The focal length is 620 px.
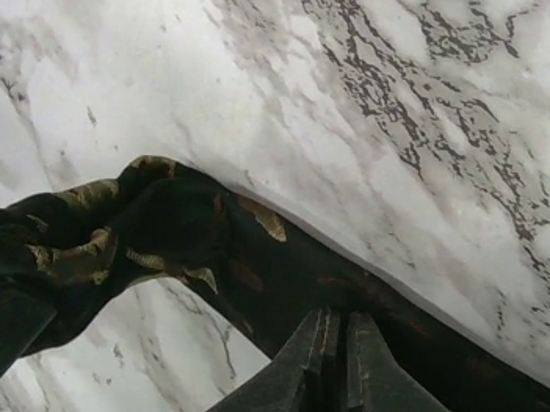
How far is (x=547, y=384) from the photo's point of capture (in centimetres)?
12.4

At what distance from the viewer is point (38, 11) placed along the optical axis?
0.223 m

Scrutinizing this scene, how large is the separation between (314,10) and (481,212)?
0.207 feet

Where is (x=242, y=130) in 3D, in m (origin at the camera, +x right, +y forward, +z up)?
(-0.008, 0.171, 0.020)

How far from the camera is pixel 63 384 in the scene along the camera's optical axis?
0.253 m

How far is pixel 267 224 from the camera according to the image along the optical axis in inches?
6.49

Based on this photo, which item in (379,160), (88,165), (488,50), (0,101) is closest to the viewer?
(488,50)

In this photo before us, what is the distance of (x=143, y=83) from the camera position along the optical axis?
7.63 inches

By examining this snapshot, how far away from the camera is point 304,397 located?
0.093 m

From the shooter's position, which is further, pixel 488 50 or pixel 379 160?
pixel 379 160

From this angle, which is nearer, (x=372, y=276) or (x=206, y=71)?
(x=372, y=276)

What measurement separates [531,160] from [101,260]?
9.5 cm

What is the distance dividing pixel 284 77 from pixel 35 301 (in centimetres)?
7.8

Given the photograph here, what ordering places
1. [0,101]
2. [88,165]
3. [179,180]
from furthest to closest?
[0,101]
[88,165]
[179,180]

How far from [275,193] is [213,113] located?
0.030 metres

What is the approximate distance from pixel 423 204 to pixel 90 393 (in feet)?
0.537

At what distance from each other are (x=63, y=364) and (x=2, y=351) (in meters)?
0.127

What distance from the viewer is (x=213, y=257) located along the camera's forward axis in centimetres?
17.2

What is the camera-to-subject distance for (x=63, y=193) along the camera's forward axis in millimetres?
144

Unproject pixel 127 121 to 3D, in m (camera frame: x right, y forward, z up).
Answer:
(-0.045, 0.202, 0.026)

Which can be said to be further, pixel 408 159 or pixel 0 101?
pixel 0 101

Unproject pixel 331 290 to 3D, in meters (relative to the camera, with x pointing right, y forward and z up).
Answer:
(0.014, 0.154, -0.021)

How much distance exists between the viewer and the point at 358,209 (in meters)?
0.150
